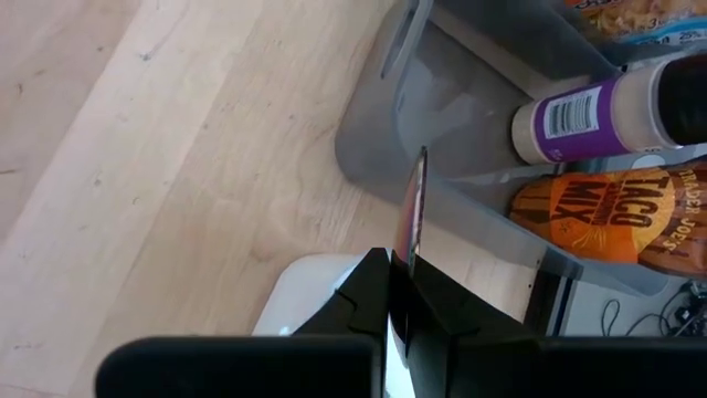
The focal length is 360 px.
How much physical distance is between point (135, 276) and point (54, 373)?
1.84 inches

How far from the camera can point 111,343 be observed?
0.508 feet

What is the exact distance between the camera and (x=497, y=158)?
255 millimetres

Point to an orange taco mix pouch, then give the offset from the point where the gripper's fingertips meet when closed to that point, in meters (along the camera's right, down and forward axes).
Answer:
(619, 216), offset (0.132, -0.010, 0.081)

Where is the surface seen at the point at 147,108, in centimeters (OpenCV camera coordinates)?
(-9.6, -4.3, 16.5)

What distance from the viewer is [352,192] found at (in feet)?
0.682

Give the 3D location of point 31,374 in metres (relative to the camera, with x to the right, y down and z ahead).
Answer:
(-0.131, 0.070, 0.143)

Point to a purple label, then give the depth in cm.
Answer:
(602, 110), 19.8 cm

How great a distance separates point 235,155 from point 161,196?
3.9cm

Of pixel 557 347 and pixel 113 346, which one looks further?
pixel 113 346

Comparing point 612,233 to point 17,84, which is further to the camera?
point 612,233

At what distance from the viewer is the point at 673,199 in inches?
6.95

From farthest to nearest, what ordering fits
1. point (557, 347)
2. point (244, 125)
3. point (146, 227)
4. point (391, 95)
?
point (244, 125)
point (146, 227)
point (391, 95)
point (557, 347)

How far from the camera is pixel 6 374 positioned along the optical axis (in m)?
0.140

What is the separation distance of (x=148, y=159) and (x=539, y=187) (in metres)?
0.235

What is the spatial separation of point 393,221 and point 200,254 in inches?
4.32

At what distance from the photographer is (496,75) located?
0.257 m

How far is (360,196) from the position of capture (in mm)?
210

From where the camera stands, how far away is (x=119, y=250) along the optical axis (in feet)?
0.518

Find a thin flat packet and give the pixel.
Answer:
[417,210]
